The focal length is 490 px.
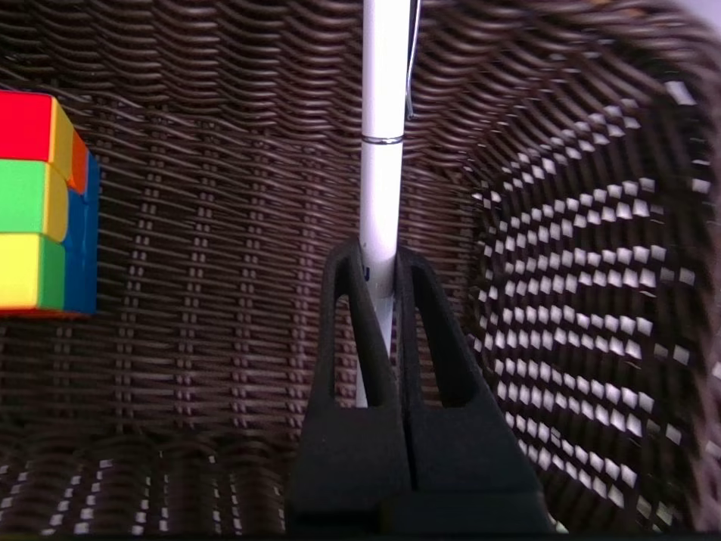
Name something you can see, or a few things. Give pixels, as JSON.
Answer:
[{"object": "white pen", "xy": [382, 179]}]

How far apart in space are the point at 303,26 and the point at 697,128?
12.5 centimetres

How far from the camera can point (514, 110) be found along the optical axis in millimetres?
184

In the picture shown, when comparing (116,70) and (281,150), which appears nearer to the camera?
(116,70)

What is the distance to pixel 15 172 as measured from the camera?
11.6 centimetres

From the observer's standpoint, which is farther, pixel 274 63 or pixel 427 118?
pixel 427 118

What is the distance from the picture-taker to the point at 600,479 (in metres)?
0.16

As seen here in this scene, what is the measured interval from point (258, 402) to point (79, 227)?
0.09m

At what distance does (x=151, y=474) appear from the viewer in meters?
0.16

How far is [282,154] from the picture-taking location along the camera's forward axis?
0.20m

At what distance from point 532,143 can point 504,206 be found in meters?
0.03

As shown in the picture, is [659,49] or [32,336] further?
[32,336]

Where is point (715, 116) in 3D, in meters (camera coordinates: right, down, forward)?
(0.106, -0.046, 0.150)

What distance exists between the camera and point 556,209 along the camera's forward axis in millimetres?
196

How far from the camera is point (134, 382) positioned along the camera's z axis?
0.573ft

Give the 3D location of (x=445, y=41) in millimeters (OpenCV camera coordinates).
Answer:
(26, -71, 152)

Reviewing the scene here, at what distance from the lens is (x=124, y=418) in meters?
0.17

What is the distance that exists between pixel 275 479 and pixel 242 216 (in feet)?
0.33
